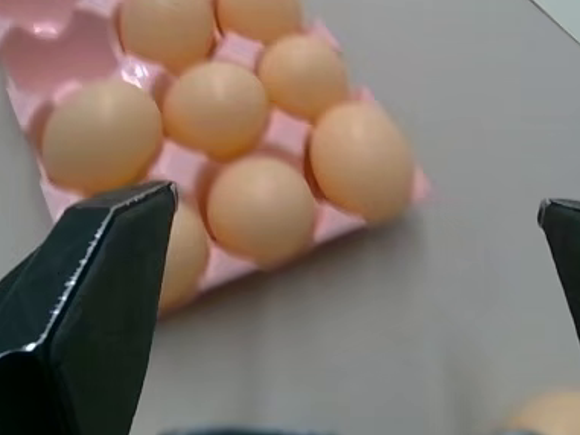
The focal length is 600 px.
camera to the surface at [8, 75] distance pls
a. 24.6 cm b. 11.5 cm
a
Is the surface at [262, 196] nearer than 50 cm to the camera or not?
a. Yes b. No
a
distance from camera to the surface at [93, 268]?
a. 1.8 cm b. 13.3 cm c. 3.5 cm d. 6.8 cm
d
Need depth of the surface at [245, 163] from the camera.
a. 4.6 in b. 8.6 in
b
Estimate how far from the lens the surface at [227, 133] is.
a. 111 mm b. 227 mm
b
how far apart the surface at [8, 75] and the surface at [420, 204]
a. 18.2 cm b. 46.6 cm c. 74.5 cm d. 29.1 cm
a
